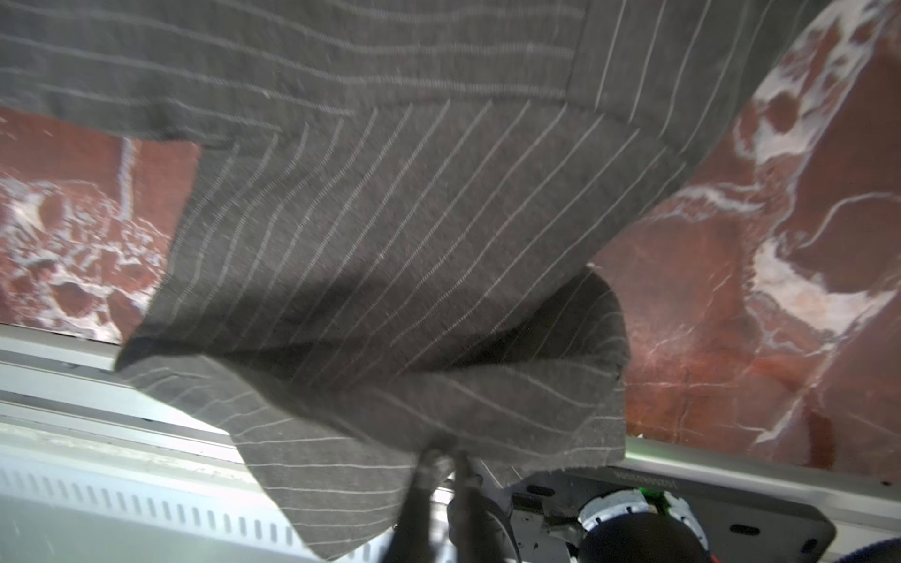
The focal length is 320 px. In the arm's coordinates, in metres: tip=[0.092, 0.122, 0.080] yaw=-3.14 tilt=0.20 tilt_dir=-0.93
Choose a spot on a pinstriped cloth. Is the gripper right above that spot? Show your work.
Pinstriped cloth: pixel (436, 149)
Going straight down, the gripper lands at: (452, 340)
Offset right in the picture ≈ -0.006 m
Offset up in the picture ≈ 0.086 m
Picture right, in the arm's axes = (cos(yaw), sin(yaw)) = (cos(-3.14), sin(-3.14)) = (-1.000, -0.002)
Picture up, in the arm's axes = (-sin(yaw), cos(yaw)) = (0.002, -1.000)
Move = offset right · picture right + offset up · picture up = -0.006 · (-1.000, -0.002) + 0.086 · (0.002, -1.000) = (0.006, -0.086) m
Goal = tip + move = (0.092, 0.122) + (0.006, -0.086) = (0.098, 0.036) m
Distance to move = √(0.006² + (-0.086)²) = 0.086 m
Lined up (within 0.02 m)? 0.086 ≥ 0.02, so no
